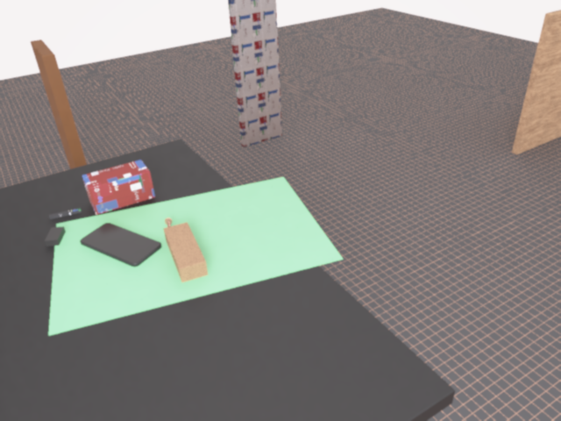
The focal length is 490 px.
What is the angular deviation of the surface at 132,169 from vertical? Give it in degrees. 90°
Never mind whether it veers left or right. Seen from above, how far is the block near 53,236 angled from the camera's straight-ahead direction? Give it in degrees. 4°
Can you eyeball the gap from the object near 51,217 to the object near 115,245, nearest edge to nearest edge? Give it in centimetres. 8.5 centimeters
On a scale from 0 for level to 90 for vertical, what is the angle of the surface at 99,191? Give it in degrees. 90°
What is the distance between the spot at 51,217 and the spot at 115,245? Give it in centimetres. 19.3 centimeters
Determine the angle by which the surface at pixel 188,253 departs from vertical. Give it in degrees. 90°
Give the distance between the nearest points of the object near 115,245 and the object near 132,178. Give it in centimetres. 5.2 centimeters
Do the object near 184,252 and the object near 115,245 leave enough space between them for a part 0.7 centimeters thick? yes
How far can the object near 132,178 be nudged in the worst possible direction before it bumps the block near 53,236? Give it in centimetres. 7.0 centimeters
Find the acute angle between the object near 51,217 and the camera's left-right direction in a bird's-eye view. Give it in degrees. 21°
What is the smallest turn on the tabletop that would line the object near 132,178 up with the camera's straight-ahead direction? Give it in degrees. 62°
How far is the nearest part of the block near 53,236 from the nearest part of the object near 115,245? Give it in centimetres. 3.9 centimeters
